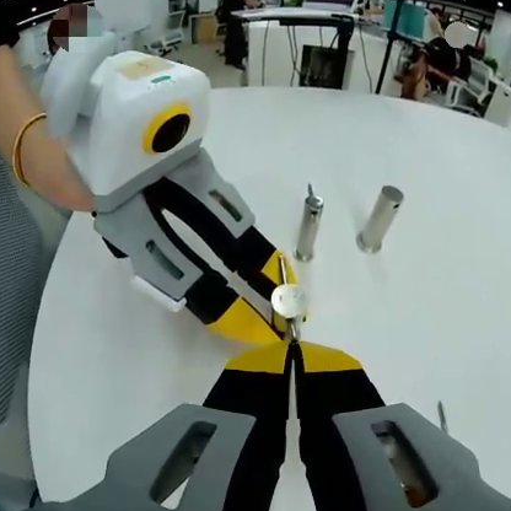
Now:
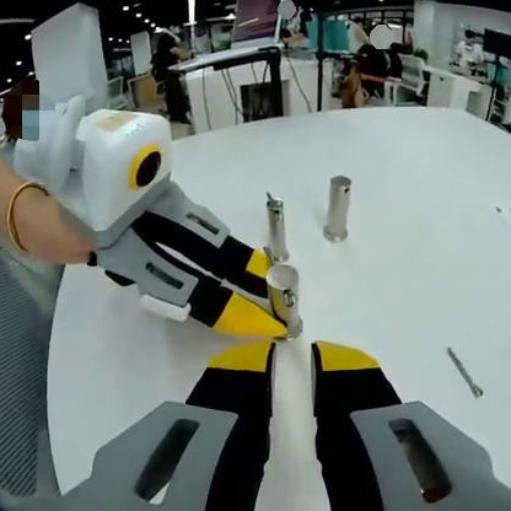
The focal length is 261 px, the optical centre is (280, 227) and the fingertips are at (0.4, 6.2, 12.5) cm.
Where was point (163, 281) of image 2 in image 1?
[162, 267]
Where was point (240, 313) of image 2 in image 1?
[239, 319]
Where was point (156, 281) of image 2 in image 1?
[154, 265]
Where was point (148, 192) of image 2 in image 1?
[167, 157]
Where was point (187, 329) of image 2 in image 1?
[183, 319]
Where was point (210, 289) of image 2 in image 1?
[215, 285]
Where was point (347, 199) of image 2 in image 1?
[393, 214]
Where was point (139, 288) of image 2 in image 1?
[134, 267]
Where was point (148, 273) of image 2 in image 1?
[147, 252]
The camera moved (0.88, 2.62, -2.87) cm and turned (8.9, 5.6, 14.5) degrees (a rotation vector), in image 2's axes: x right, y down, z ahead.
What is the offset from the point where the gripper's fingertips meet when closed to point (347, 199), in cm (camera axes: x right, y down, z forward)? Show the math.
Same point in image 1: (393, 214)
Lens distortion: small
Corrected for the turn = (393, 214) rotated by (-8.9, -5.6, -14.5) degrees = (362, 230)
Parallax in y = 230 − 199 = 31 px
Pixels from centre = 230 − 227 = 3 px
Depth = (focal length × move down − pixels from centre × move ahead) ÷ parallax = (261 × 2.62 − 3 × (-2.87)) ÷ 31 = (683.82 − (-8.61)) ÷ 31 = 692.43 ÷ 31 = 22.3 cm
Right of the camera ≈ 5.9 cm
Down from the camera ≈ -2.5 cm
Offset = (right, down, depth) − fingertips = (5.9, -2.5, 22.3) − (0.4, 6.2, 12.5) = (5.5, -8.7, 9.8) cm
If I closed now, would that point be between the fingertips? no
